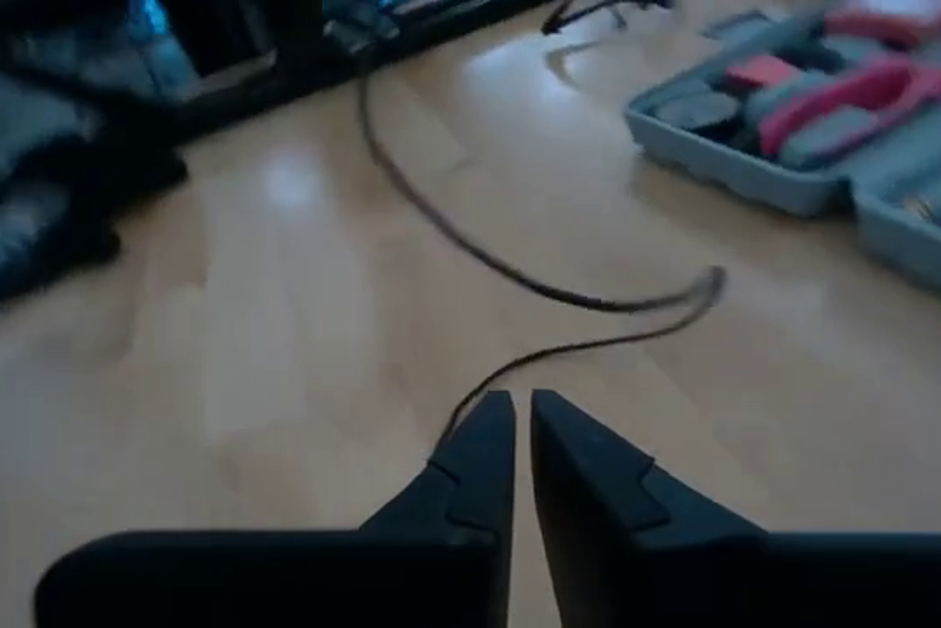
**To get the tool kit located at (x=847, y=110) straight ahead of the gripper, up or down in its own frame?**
Up

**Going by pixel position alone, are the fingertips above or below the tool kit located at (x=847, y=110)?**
Below

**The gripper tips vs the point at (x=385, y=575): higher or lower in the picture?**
Higher

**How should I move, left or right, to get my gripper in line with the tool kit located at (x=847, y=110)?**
Right

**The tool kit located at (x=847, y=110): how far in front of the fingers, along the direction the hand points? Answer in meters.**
~0.185 meters

